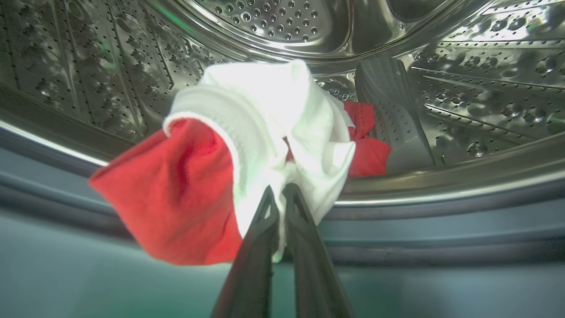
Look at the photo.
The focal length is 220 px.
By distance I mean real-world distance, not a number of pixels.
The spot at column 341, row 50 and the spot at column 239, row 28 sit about 15.6cm from each other.
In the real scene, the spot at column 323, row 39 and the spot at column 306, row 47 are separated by 2.8cm, point to point.
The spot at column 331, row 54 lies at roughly 32.5cm from the camera.
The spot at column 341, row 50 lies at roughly 31.9cm from the camera.
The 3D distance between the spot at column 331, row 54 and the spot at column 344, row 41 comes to 2.5cm.
